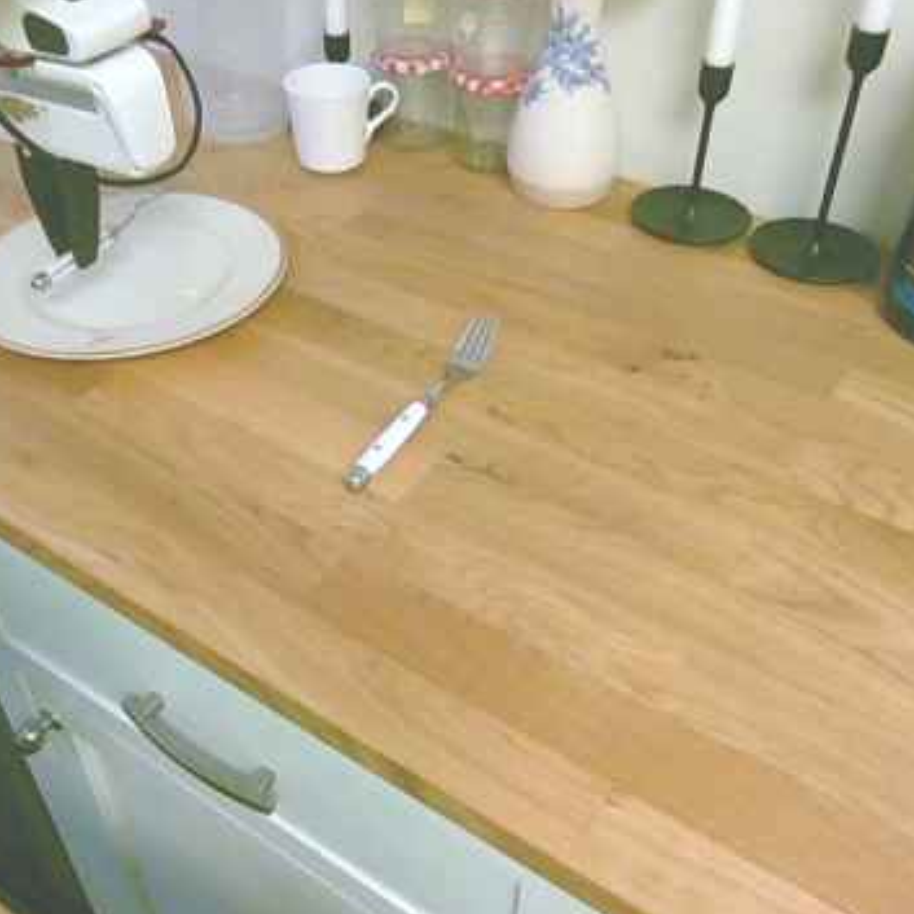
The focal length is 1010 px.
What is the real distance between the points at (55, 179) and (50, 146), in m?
0.03
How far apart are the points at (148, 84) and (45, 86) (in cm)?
7.2
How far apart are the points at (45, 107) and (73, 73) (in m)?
0.06
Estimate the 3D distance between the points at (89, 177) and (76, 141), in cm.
5.5
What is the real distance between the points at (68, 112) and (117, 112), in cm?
5.0
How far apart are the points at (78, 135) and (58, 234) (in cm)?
10.8
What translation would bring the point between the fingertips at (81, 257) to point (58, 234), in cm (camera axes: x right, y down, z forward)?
-1.0, -1.4, -2.0
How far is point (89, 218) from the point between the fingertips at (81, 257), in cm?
4.0
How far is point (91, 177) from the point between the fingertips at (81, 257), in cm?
7.2
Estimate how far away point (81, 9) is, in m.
0.61
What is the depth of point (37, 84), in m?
0.65
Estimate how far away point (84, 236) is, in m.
0.74
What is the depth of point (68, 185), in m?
0.70
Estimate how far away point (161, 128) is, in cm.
65.2
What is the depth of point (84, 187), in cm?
71.3
